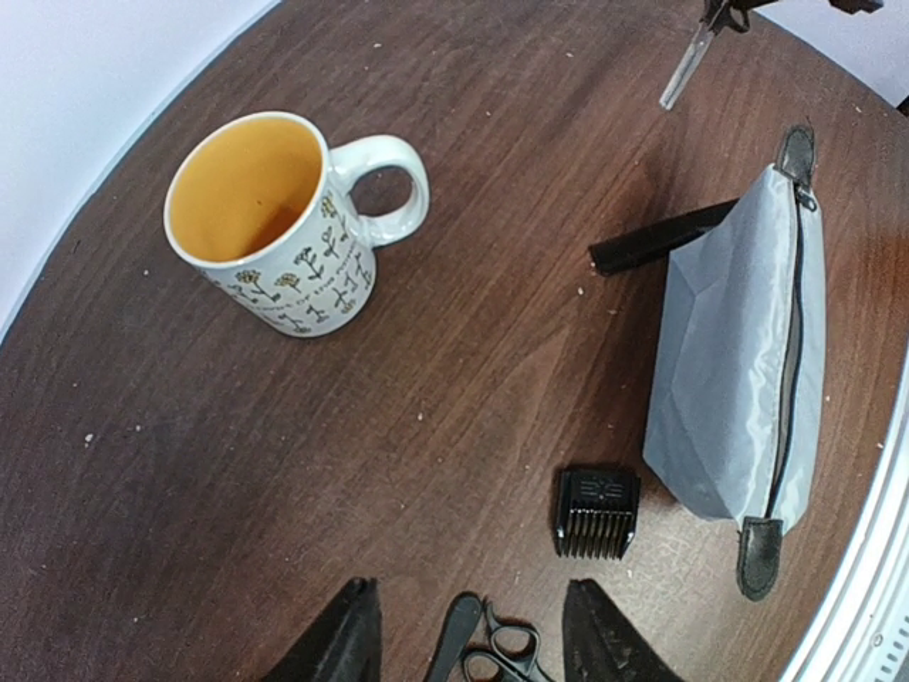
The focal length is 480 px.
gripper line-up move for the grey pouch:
Right 122 mm / up 4 mm
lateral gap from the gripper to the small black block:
Right 73 mm
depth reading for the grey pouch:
206 mm
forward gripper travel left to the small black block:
139 mm
